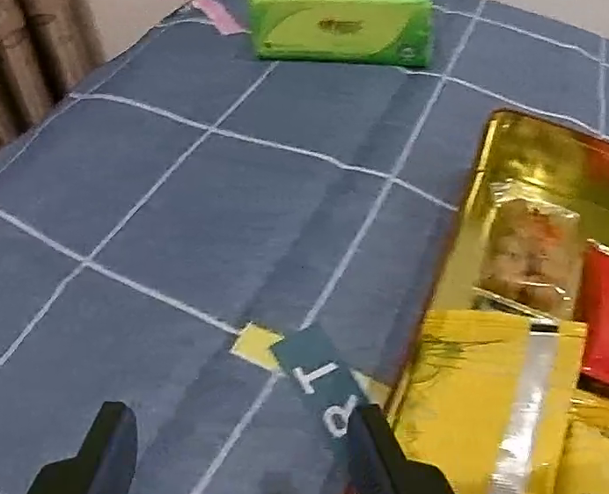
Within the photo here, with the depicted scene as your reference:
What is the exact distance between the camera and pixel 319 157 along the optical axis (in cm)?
32.7

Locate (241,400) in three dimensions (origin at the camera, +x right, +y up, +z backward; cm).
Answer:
(-2.6, -6.6, -22.5)

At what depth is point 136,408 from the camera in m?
0.22

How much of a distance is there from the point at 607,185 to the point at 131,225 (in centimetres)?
28.0

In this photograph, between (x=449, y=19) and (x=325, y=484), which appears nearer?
(x=325, y=484)

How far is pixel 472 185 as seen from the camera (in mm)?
242

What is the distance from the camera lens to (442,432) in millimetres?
183

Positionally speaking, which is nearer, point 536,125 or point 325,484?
point 325,484

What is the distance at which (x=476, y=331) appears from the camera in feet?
0.70

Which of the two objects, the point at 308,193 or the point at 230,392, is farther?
the point at 308,193

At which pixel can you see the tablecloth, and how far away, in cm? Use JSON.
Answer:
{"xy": [118, 226], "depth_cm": 29.4}

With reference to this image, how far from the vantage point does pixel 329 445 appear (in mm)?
212

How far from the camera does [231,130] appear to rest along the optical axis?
1.139 feet

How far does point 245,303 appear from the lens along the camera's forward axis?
259mm

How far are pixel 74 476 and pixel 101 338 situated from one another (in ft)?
0.58

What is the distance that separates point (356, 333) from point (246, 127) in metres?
0.17

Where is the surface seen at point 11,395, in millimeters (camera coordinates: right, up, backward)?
(-140, -71, -225)

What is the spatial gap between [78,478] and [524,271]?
0.703 ft
